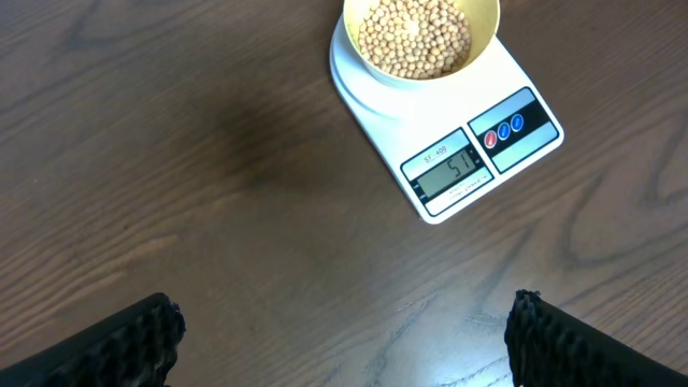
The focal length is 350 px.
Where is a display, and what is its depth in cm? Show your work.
Position in the image: (457, 166)
Edge pixels: (422, 188), (469, 158)
Size in the image = √((469 − 422)² + (188 − 158)²) = 56 px
Actual size ≈ 5.1 cm
Depth = focal length × actual size ÷ size in the image = 350 × 5.1 ÷ 56 = 31.9 cm
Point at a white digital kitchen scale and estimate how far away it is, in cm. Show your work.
Position in the image: (459, 134)
Edge pixels: (367, 136), (503, 47)
Size in the image = √((503 − 367)² + (136 − 47)²) = 163 px
Actual size ≈ 15.2 cm
Depth = focal length × actual size ÷ size in the image = 350 × 15.2 ÷ 163 = 32.6 cm
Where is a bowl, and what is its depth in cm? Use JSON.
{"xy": [478, 19], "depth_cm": 28.9}
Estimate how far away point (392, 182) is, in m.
0.329
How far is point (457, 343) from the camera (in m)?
0.302
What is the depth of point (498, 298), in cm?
30.7
